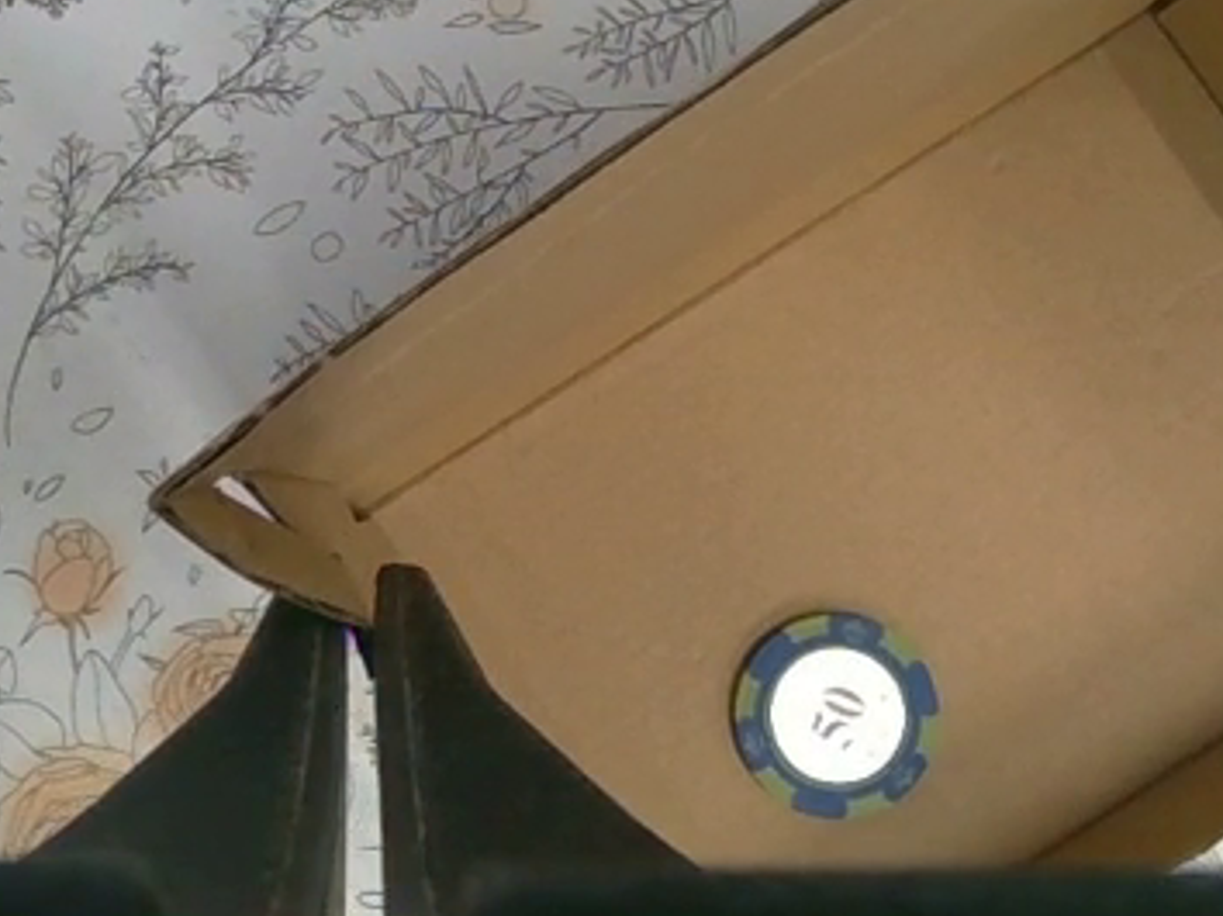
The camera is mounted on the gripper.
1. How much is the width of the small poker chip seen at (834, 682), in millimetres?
I'd put it at 40 millimetres.
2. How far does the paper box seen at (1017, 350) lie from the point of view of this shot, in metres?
0.292 metres.
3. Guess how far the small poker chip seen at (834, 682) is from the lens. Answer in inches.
I'd estimate 11.4 inches.
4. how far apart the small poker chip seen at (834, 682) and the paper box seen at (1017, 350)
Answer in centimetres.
Close to 7.5 centimetres.
